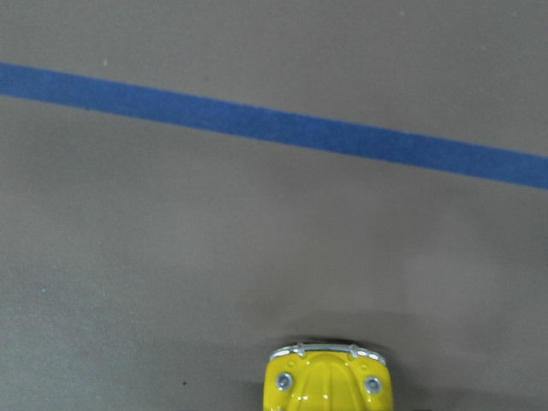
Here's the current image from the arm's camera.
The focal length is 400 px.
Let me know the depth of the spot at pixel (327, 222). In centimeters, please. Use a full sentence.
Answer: Measured from the camera, the spot at pixel (327, 222) is 13.8cm away.
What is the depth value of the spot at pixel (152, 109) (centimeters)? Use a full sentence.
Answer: Relative to the camera, the spot at pixel (152, 109) sits at a depth of 12.5cm.
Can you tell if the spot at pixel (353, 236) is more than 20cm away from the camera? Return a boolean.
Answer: False
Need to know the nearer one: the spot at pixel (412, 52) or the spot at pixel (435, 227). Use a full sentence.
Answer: Out of the spot at pixel (412, 52) and the spot at pixel (435, 227), closest to the camera is the spot at pixel (412, 52).
